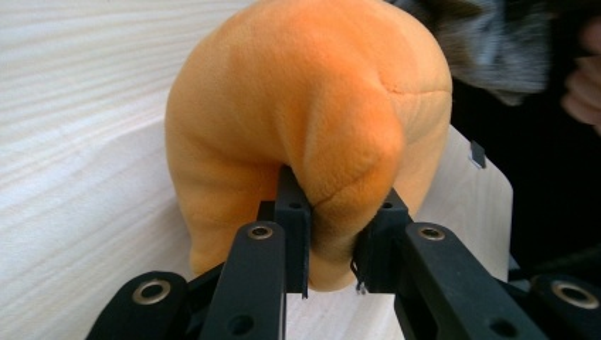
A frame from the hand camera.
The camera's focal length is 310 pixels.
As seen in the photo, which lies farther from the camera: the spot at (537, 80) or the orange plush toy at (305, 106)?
the spot at (537, 80)
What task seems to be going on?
Gripping a soft object
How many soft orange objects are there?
There is one soft orange object.
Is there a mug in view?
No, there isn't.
